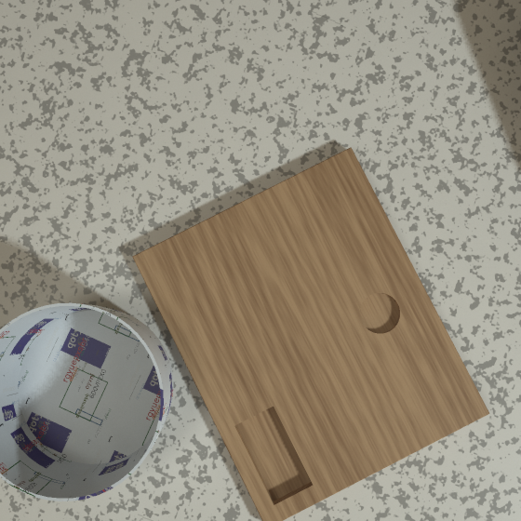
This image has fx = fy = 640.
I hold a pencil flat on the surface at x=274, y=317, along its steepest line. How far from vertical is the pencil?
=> 90°
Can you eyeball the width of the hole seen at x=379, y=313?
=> 25 mm
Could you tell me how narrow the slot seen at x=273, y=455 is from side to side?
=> 26 mm
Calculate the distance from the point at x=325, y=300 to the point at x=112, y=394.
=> 143 mm
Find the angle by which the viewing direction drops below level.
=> 86°
